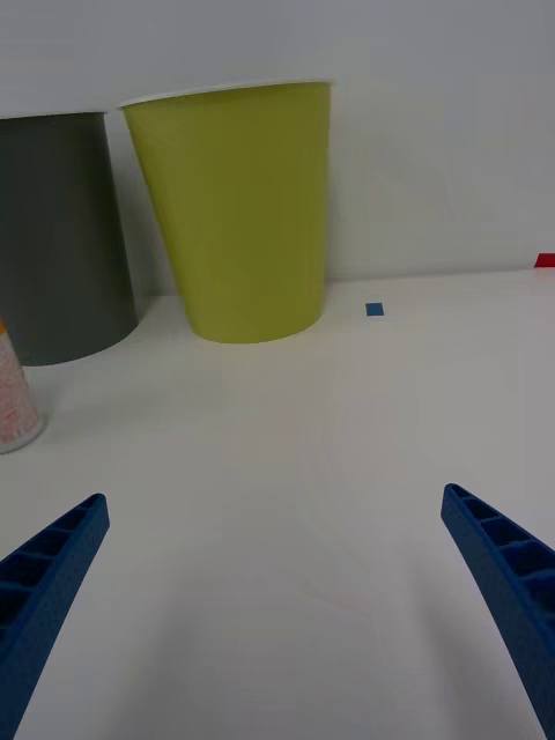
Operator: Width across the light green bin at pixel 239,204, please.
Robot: 16.7 centimeters
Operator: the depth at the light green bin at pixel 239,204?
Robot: 39.9 centimeters
